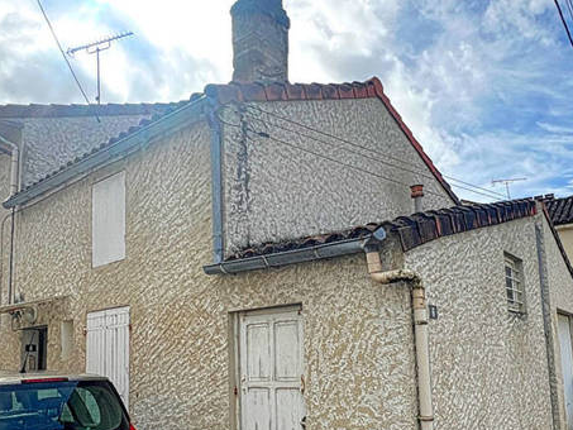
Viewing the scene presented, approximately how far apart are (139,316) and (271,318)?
2.11 metres

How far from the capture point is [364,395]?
165 inches

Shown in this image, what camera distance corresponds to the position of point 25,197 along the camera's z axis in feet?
29.8

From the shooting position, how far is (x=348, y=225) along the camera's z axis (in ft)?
24.7

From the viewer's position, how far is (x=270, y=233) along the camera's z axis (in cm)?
612

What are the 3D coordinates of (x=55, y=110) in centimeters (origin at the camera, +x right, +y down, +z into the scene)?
(-403, -173, 1013)

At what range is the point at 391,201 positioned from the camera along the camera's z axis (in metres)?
8.96

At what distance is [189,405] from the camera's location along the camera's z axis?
5.61 meters

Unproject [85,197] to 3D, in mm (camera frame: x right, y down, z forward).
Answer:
(-2843, -171, 7995)

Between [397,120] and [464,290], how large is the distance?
15.2ft

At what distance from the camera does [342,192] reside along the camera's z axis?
24.7 ft

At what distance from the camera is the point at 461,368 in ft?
16.0

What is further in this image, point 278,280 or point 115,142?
point 115,142

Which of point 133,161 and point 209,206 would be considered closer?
point 209,206

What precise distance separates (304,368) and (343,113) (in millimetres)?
4353

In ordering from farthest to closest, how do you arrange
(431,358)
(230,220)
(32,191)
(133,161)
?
(32,191)
(133,161)
(230,220)
(431,358)

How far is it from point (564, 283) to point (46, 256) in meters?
9.31

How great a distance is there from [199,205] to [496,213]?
11.3 ft

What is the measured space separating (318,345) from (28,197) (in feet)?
21.0

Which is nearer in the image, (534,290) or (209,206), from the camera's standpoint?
(209,206)

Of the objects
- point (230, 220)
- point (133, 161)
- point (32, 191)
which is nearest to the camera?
point (230, 220)

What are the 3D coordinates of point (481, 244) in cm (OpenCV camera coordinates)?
(223, 37, 604)

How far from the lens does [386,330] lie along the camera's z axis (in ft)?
13.7
